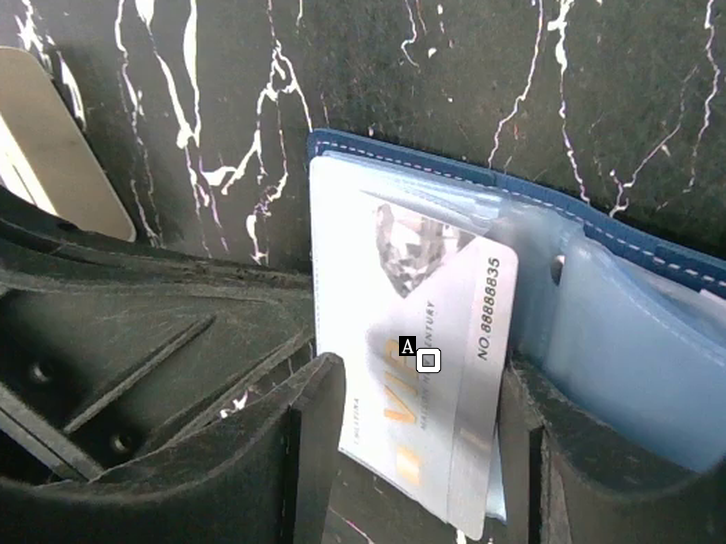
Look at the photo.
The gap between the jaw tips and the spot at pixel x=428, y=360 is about 0.4 cm.
